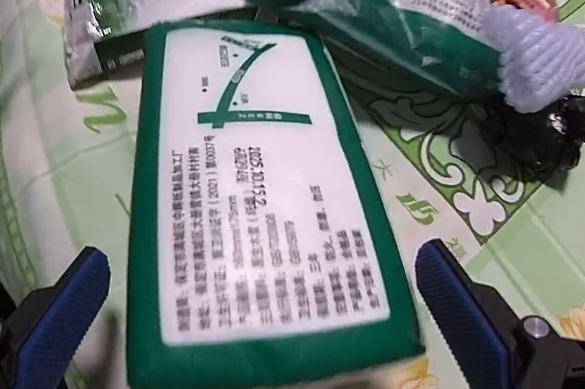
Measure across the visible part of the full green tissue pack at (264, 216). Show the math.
Physical size ≈ 8.2 cm
Edge pixels: (129, 216), (386, 216)
Size in pixels = 386 - 129 = 257 px
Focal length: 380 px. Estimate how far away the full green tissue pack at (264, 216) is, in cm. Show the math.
Depth = focal length · physical size / size in pixels = 380 · 8.2 / 257 = 12.1 cm
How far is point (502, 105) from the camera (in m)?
0.19
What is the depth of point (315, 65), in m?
0.16
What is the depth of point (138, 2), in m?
0.20
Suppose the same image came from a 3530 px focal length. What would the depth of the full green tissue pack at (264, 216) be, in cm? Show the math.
Depth = focal length · physical size / size in pixels = 3530 · 8.2 / 257 = 112.6 cm
